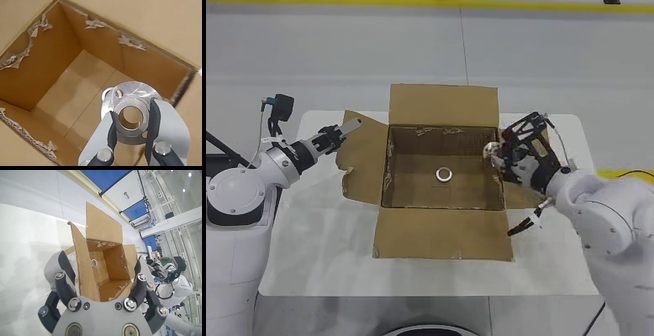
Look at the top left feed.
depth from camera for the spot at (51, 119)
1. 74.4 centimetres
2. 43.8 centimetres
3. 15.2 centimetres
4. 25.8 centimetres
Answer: 2
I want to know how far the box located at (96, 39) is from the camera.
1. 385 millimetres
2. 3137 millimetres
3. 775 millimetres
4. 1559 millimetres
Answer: 1
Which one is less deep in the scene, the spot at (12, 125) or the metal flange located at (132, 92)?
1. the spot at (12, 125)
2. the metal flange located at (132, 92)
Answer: 2
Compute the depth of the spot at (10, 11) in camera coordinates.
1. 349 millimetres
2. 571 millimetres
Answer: 1
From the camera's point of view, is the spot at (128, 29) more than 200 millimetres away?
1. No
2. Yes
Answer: 2
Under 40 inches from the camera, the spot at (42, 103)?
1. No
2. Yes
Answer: 2
